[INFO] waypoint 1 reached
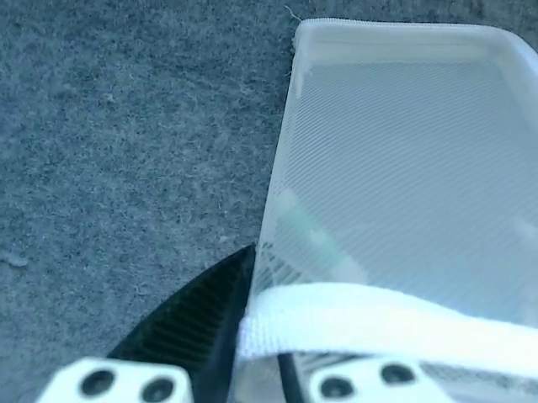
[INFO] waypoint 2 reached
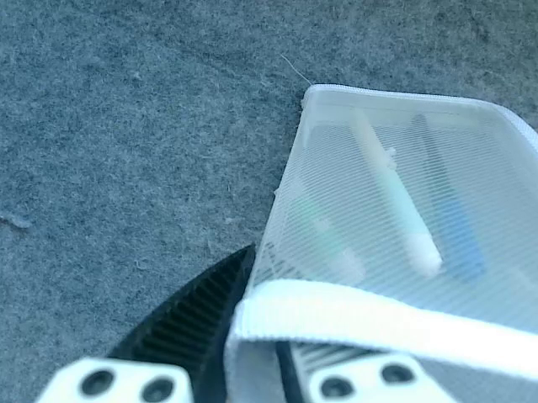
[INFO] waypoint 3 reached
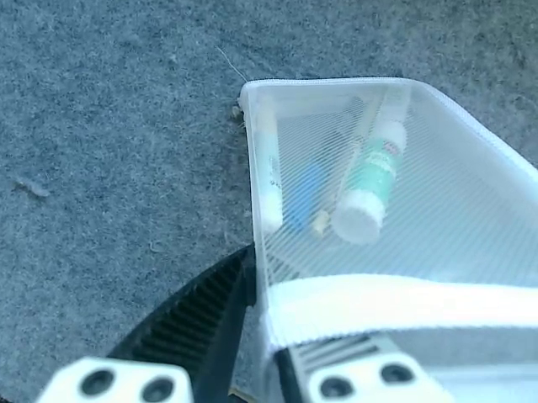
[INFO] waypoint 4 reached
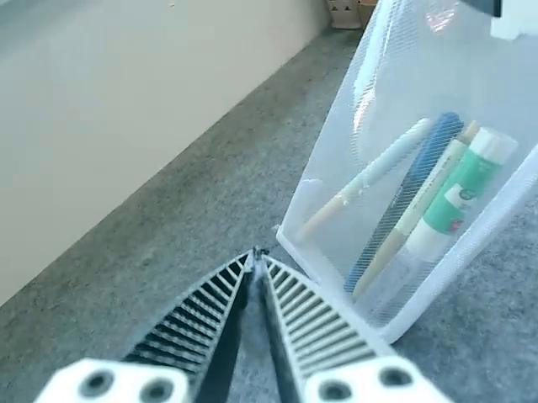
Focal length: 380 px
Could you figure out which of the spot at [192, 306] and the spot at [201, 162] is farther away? That would be the spot at [201, 162].
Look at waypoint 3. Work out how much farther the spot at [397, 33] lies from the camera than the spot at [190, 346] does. Estimated 16.7 cm.
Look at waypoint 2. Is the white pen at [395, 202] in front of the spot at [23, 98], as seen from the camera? yes
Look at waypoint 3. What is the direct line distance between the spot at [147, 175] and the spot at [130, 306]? Approximately 9.5 cm.
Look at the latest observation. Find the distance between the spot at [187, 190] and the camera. Maybe 45.9 cm.
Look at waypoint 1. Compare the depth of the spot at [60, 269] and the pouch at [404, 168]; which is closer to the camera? The pouch at [404, 168] sits closer.
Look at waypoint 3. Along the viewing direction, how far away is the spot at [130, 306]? The depth is 27.5 cm.
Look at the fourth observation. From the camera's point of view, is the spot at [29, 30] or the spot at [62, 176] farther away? I think the spot at [62, 176].
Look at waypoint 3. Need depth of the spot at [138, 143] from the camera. 26.3 cm, roughly.
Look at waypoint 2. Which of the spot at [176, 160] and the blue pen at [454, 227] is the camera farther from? the spot at [176, 160]
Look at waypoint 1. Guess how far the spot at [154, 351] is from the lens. Its depth is about 8.2 cm.
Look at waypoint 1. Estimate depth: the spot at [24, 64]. It's roughly 24.1 cm from the lens.
